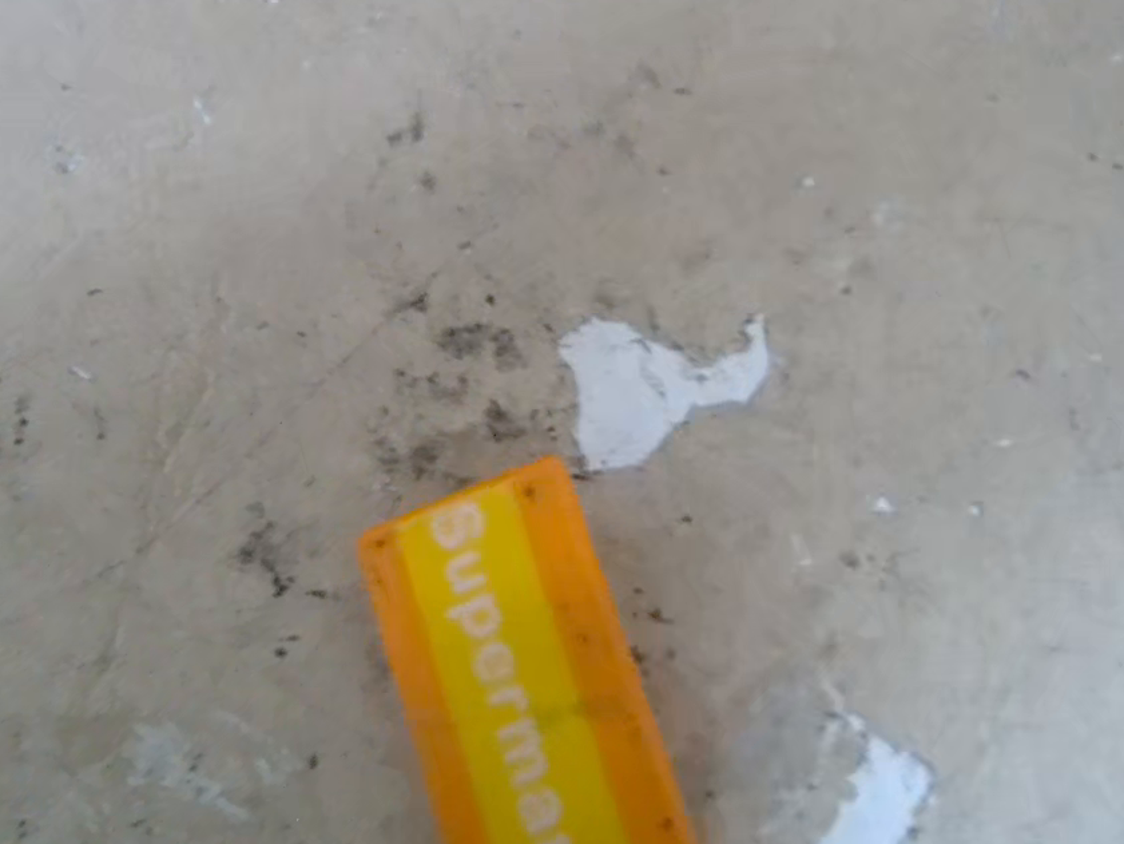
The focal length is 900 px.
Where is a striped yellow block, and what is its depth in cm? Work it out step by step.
Location: (570, 840)
Endpoints: (427, 782), (648, 708)
Size in the image = √((648 - 427)² + (782 - 708)²) = 233 px
True size ≈ 2.8 cm
Depth = focal length · true size / size in the image = 900 · 2.8 / 233 = 10.8 cm
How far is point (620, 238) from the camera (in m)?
0.136
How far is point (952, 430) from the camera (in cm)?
12.5
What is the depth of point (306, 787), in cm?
12.3
